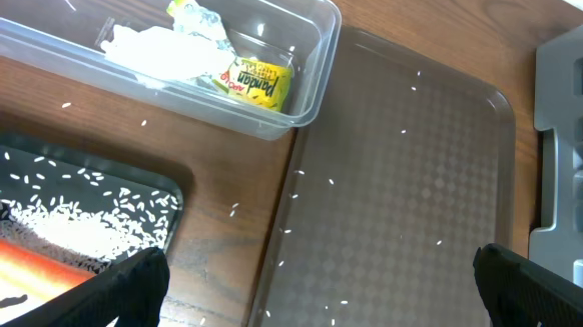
(1) up or down, tool frame, gripper line to the carrot at (36, 273), how far
a. 12.3 cm up b. 12.3 cm down
Solution: b. 12.3 cm down
